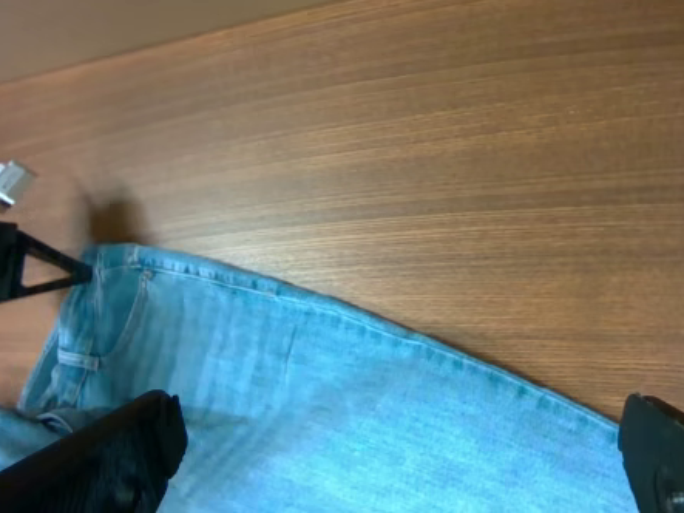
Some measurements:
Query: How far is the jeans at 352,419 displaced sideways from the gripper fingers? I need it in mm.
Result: left by 40
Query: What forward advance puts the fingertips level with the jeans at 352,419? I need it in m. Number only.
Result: 0.225
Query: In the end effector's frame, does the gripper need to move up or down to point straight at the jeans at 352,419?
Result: down
